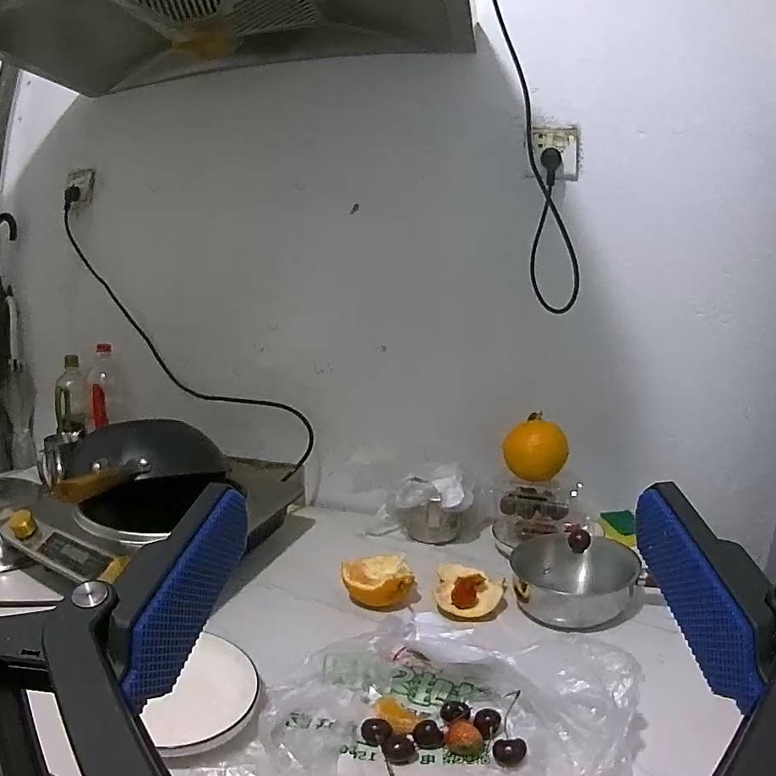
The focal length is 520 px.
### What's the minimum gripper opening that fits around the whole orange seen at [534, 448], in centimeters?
9.2 cm.

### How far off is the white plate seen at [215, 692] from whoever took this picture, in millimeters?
384 mm.

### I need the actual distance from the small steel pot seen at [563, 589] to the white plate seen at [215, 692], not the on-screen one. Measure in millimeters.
401 mm.

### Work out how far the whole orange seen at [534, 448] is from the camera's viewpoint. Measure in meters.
0.706 m.

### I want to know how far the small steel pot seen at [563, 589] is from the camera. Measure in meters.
0.552 m.

